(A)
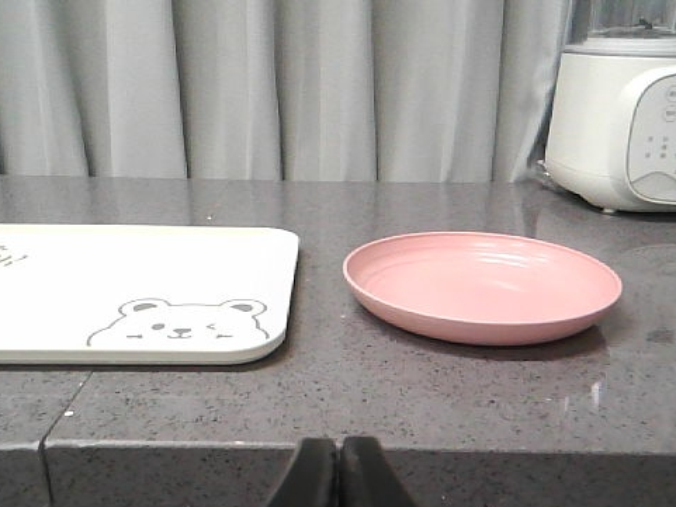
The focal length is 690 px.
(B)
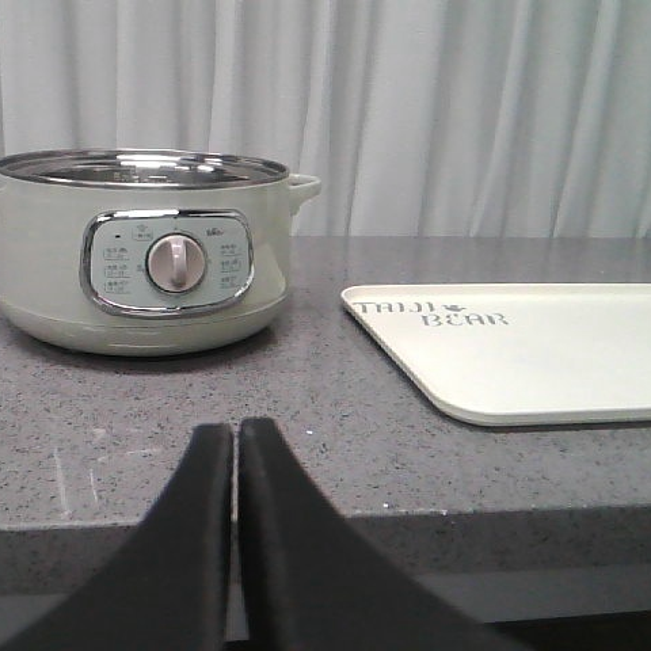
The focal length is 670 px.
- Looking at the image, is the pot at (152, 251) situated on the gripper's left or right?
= left
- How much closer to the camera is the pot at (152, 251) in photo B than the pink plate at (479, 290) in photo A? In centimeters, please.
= 9.2
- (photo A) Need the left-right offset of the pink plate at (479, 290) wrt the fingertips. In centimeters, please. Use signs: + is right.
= 11.2
